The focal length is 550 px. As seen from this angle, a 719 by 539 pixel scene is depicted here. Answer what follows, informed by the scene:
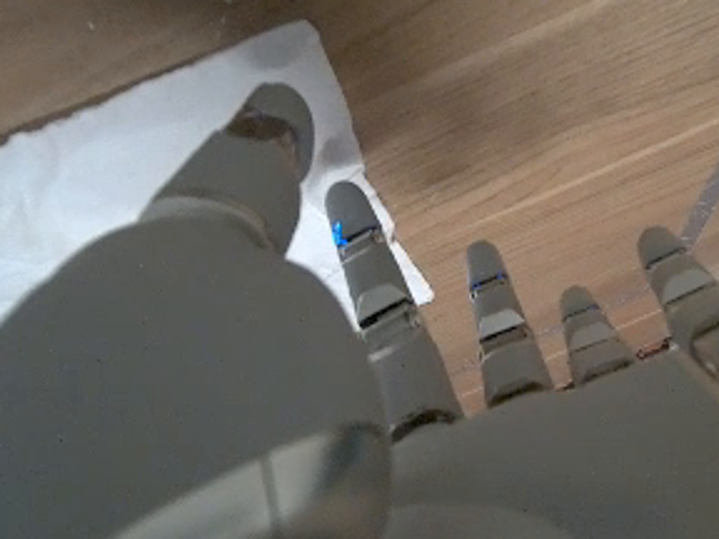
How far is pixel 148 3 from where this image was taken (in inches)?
5.52

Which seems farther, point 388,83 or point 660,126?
point 660,126

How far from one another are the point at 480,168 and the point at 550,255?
0.127 m

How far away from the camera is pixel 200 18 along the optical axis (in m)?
0.146

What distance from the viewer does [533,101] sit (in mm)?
202

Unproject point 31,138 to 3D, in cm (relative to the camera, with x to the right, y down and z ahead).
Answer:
(-8.4, -3.2, 16.4)

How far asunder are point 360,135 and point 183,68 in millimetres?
61

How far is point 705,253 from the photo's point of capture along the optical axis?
42.2 cm

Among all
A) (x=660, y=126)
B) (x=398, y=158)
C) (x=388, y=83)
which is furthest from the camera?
(x=660, y=126)

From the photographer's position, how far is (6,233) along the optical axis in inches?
7.49

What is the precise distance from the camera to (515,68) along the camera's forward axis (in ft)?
0.608

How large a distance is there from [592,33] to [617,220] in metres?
0.165

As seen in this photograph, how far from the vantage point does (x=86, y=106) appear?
16.0 cm

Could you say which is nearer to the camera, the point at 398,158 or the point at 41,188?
the point at 41,188

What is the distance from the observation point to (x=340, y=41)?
0.160 m

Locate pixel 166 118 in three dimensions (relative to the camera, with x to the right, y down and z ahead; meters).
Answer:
(-0.052, -0.039, 0.168)

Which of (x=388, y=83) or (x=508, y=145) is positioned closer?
(x=388, y=83)

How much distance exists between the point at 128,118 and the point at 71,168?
0.024 meters

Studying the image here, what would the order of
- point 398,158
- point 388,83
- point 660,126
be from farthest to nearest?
point 660,126 → point 398,158 → point 388,83

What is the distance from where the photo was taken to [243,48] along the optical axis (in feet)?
0.506

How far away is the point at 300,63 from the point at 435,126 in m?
0.059

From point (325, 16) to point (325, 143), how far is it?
0.047 meters

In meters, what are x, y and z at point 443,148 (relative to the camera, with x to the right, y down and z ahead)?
(0.034, -0.043, 0.214)
